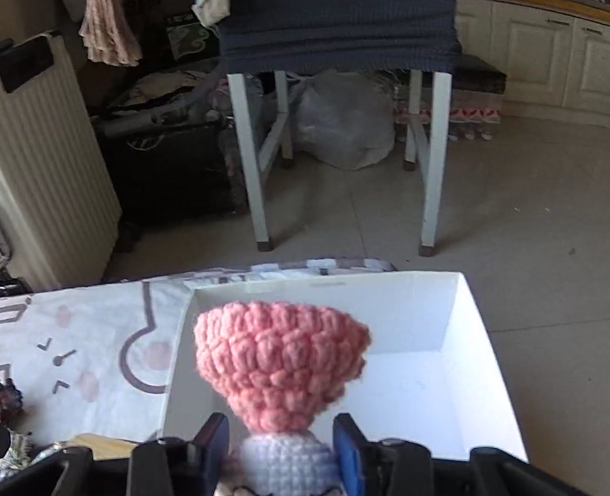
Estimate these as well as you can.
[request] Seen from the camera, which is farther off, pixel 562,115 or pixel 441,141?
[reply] pixel 562,115
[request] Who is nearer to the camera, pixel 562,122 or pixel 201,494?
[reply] pixel 201,494
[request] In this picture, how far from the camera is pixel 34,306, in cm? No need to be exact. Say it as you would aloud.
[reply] fifty-six centimetres
